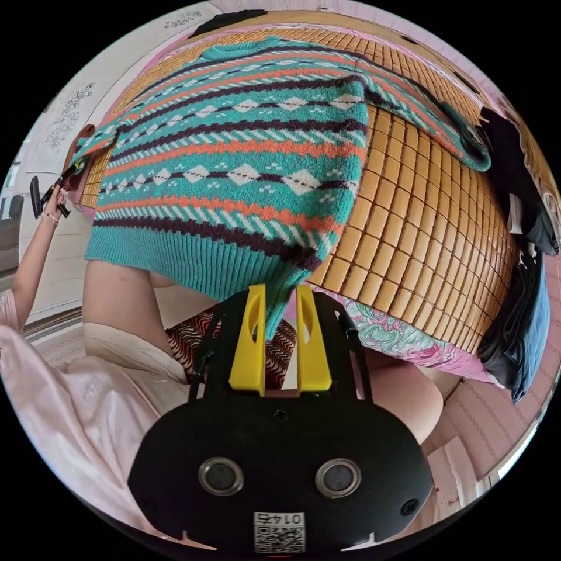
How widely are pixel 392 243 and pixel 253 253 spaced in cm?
16.4

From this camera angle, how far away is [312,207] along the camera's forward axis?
0.146 meters

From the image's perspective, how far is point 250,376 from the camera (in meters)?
0.061

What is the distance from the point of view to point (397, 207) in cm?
15.7

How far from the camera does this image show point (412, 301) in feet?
0.561

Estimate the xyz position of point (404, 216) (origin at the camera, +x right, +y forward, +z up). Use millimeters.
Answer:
(154, 158, 84)

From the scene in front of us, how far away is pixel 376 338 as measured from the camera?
7.49 inches

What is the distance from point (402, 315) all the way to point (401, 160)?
8.21 inches

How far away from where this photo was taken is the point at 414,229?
0.517 ft

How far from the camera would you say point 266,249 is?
0.541 ft

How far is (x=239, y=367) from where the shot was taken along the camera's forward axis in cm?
6.5

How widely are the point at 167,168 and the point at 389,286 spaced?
13.29 inches

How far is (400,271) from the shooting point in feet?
0.555

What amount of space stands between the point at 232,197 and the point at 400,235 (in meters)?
0.202

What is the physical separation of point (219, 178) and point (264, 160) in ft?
0.184

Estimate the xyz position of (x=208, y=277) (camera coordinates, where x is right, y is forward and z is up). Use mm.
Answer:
(-88, 189, 9)

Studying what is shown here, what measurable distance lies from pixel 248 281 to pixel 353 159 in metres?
0.168

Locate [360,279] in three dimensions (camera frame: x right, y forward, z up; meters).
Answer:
(0.094, 0.179, 0.006)
